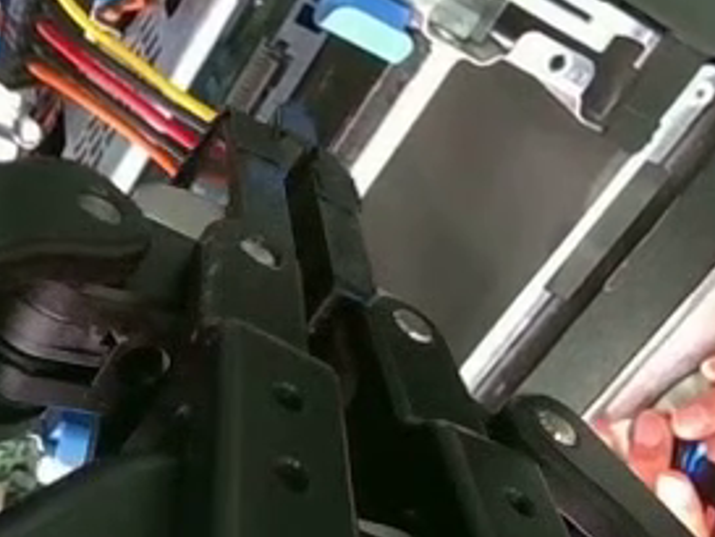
What's the depth of pixel <284, 302> in this frame? [cm]
Answer: 11.9 cm
How far does the camera sit from pixel <255, 64>? [cm]
Answer: 18.7 cm
Camera-to-pixel <567, 278> range? [cm]
Answer: 20.9 cm
Depth-wise, which is further back, pixel <687, 459> or pixel <328, 378>?
Answer: pixel <687, 459>
From the camera, how far is pixel <483, 444>? [cm]
Answer: 10.9 cm
Tell me the distance from the camera to pixel <593, 504>. [cm]
Answer: 11.9 cm
